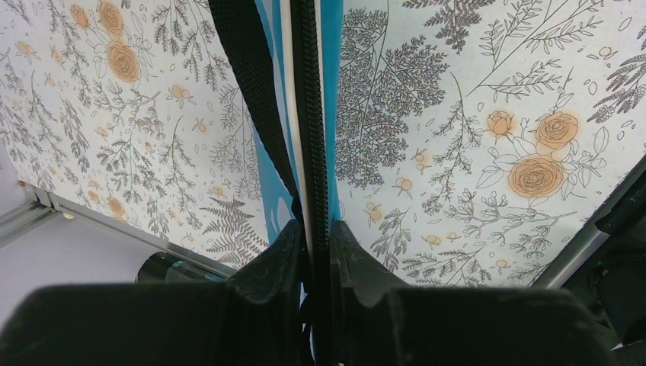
the point at (291, 74) depth ... 3.7 in
the point at (14, 304) depth (from camera) ... 17.9 in
the point at (105, 221) range from camera ... 20.6 in
estimated depth of the point at (39, 267) ... 19.8 in
range to the point at (183, 115) ... 13.6 in
farthest of the point at (298, 298) and the point at (618, 138) ... The point at (618, 138)
point-to-point distance the point at (183, 115)–the point at (14, 304) ... 15.3 in
